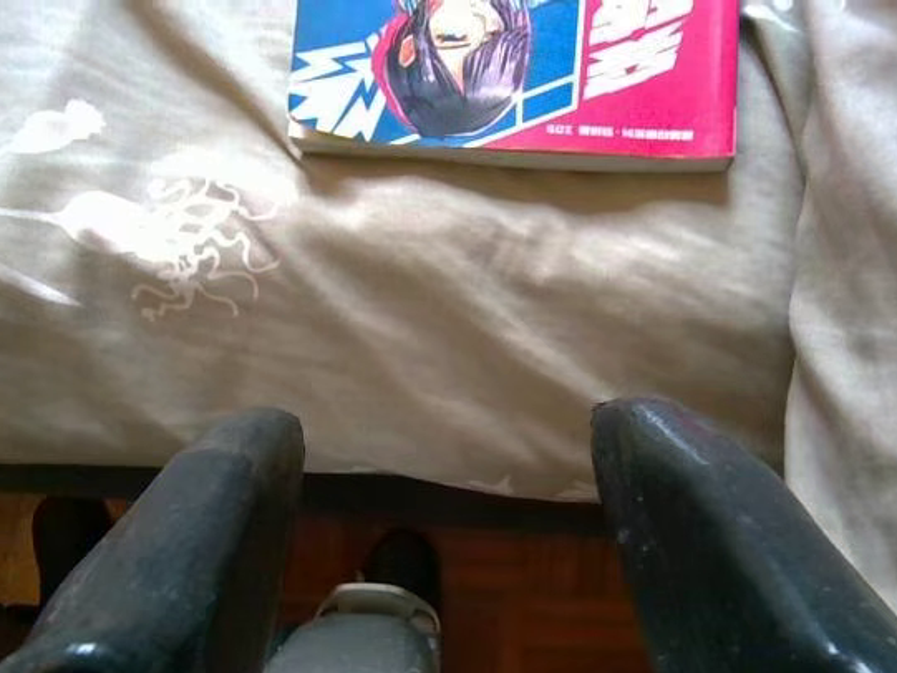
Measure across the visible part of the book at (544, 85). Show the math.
True size ≈ 15.4 cm
Opposite edges: (289, 85), (735, 85)
Size in the image = 735 - 289 = 446 px
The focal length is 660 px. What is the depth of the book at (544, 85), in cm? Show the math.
Depth = focal length · true size / size in the image = 660 · 15.4 / 446 = 22.8 cm
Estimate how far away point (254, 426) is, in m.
0.085
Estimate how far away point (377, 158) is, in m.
0.239
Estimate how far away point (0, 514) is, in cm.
70.2
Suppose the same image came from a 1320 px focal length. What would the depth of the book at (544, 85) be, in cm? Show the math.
Depth = focal length · true size / size in the image = 1320 · 15.4 / 446 = 45.6 cm
